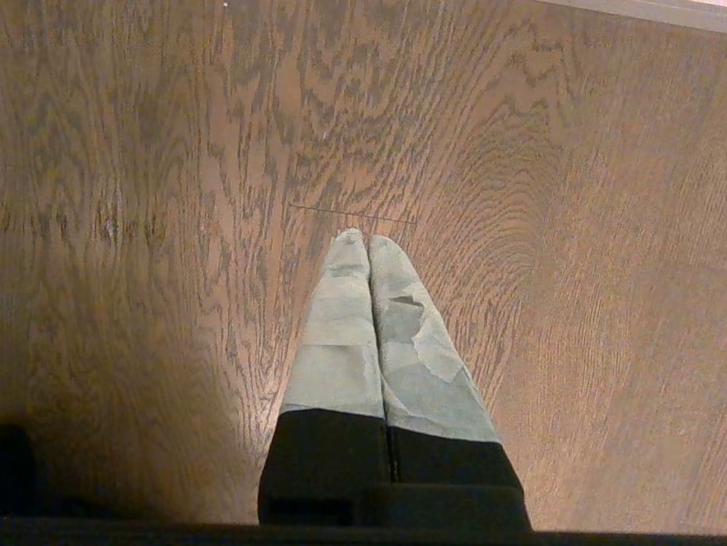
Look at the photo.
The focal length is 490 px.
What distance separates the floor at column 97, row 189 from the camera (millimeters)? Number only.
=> 469
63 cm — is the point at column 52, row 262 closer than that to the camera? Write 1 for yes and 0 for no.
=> 1
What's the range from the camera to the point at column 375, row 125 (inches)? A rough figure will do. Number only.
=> 19
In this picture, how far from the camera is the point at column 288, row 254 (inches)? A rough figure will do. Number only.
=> 20
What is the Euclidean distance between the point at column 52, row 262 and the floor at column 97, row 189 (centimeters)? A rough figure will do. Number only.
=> 9
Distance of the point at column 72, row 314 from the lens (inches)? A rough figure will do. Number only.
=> 20
